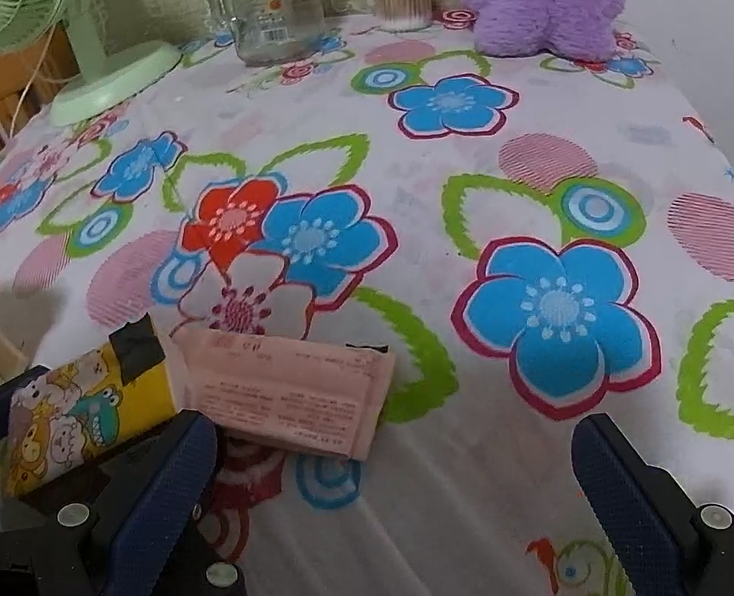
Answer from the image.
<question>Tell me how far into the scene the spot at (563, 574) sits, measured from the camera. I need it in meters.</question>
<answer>In this image, the depth of the spot at (563, 574) is roughly 0.108m.</answer>
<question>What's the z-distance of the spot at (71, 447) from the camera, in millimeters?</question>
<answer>The spot at (71, 447) has a depth from the camera of 122mm.</answer>
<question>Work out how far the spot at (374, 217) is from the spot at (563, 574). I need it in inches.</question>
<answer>The spot at (374, 217) and the spot at (563, 574) sit about 6.6in from each other.</answer>
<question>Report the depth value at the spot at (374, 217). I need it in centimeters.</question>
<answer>Relative to the camera, the spot at (374, 217) sits at a depth of 21.6cm.</answer>
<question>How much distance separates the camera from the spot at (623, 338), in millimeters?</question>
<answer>The spot at (623, 338) lies at roughly 154mm from the camera.</answer>
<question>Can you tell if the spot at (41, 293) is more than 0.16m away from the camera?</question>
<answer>Yes</answer>
